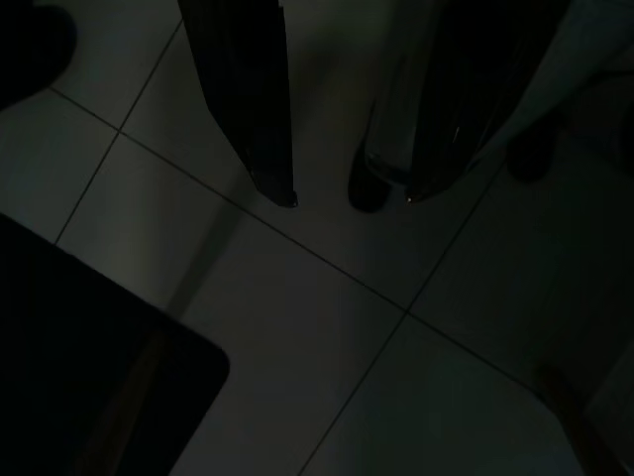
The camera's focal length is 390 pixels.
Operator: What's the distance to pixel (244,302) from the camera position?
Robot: 70.1 centimeters.
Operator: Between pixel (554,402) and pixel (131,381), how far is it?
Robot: 65.3 centimeters.
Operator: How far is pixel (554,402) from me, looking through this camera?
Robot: 60.2 centimeters.
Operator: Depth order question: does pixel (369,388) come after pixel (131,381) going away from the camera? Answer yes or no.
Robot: Yes.
